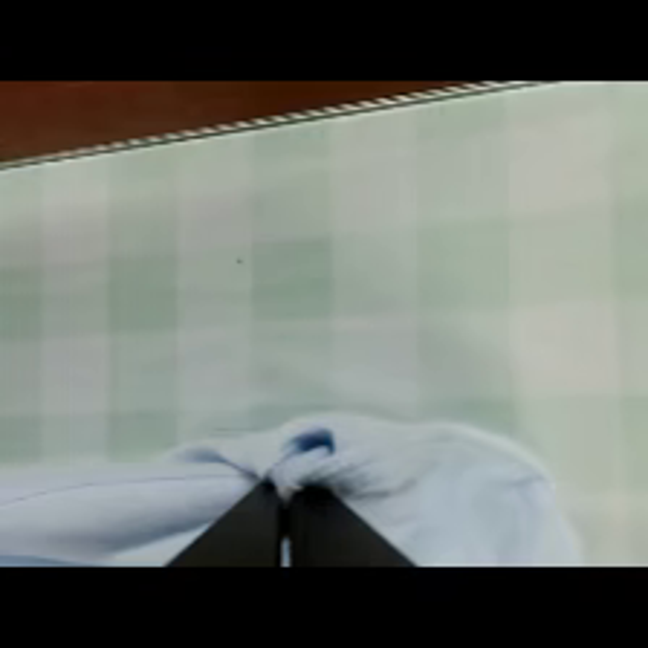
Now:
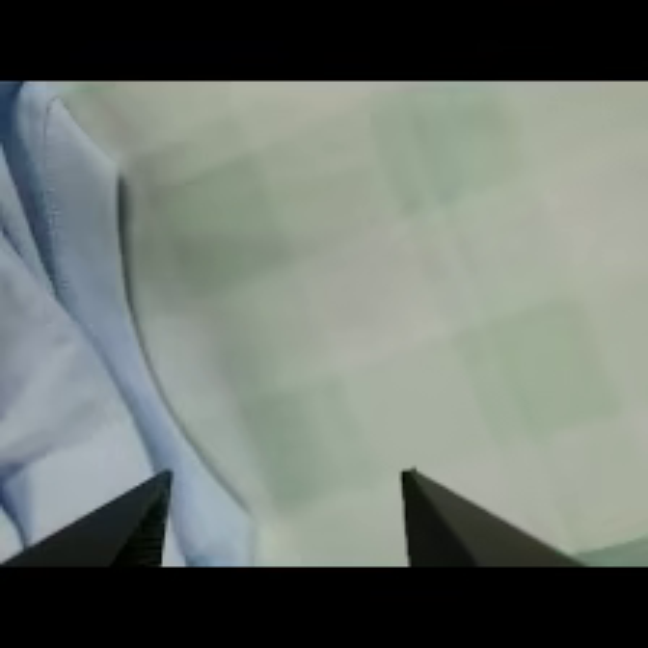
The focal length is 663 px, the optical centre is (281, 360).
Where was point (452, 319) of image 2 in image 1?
out of view
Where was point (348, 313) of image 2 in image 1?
out of view
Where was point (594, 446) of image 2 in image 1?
out of view
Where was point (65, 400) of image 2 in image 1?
out of view
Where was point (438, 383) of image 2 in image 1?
out of view
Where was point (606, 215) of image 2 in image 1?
out of view
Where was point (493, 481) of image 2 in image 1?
out of view
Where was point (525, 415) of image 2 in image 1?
out of view
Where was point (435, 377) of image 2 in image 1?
out of view
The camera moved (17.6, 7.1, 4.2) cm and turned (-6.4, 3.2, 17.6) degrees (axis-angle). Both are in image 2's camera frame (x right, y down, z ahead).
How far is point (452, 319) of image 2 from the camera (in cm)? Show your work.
Match in image 1: out of view, so can't triangulate
Depth ≈ 23.3 cm
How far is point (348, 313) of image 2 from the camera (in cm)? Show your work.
Match in image 1: out of view, so can't triangulate
Depth ≈ 24.0 cm
